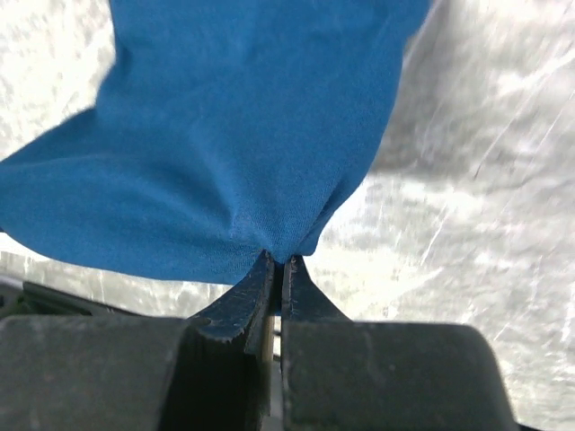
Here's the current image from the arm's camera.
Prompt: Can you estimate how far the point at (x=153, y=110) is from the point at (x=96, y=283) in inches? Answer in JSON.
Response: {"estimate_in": 9.6}

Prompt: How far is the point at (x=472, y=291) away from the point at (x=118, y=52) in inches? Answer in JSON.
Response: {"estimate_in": 13.0}

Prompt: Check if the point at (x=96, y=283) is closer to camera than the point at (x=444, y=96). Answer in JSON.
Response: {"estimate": false}

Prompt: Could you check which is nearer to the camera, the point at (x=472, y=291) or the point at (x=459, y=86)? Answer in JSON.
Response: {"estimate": "point at (x=459, y=86)"}

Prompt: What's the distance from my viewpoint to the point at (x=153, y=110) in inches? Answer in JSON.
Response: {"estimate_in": 10.1}

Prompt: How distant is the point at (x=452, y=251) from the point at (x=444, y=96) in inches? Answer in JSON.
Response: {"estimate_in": 4.2}

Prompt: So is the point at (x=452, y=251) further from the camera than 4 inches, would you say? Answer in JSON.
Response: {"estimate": true}

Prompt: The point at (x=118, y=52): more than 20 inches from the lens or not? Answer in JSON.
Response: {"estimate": false}

